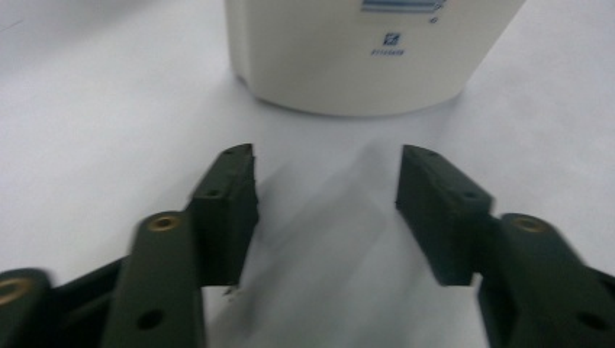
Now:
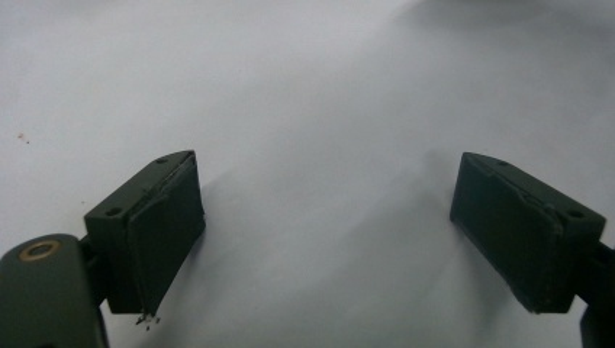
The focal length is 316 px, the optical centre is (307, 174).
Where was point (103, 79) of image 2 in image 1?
[0, 172]
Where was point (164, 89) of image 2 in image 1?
[71, 178]
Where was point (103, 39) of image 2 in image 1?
out of view
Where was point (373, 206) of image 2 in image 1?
[292, 289]
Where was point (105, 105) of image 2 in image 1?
[3, 203]
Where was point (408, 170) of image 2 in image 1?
[327, 244]
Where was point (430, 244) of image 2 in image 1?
[349, 323]
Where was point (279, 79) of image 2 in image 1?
[194, 154]
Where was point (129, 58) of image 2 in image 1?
[30, 145]
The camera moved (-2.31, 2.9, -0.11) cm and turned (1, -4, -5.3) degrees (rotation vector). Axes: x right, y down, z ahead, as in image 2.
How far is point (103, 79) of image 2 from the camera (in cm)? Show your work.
Same point in image 1: (0, 172)
Lens distortion: small
With the camera's turn undone = (0, 172) rotated by (-1, 4, 5.3) degrees = (42, 152)
Parallax in y = 152 - 79 = 73 px
Pixels from centre = 152 - 174 = -22 px
Depth = (focal length * move down - pixels from centre * move ahead) / parallax = (316 * 2.9 - (-22) * (-0.11)) / 73 = (916.4 - 2.42) / 73 = 913.98 / 73 = 12.5 cm
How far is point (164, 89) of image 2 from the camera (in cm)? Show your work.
Same point in image 1: (71, 178)
Lens distortion: small
With the camera's turn undone = (71, 178) rotated by (-1, 4, 5.3) degrees = (104, 163)
Parallax in y = 163 - 89 = 74 px
Pixels from centre = 163 - 174 = -11 px
Depth = (focal length * move down - pixels from centre * move ahead) / parallax = (316 * 2.9 - (-11) * (-0.11)) / 74 = (916.4 - 1.21) / 74 = 915.19 / 74 = 12.4 cm
